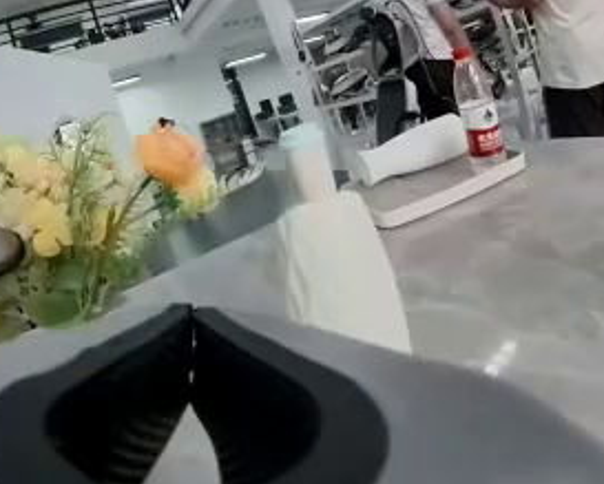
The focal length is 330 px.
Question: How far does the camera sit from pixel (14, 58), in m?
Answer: Estimated at 2.279 m.

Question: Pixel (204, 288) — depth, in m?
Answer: The camera is 0.572 m from pixel (204, 288).

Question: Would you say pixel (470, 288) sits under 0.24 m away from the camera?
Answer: No

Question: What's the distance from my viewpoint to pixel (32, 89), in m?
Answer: 2.496 m or so.

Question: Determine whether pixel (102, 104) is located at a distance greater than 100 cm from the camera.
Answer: Yes

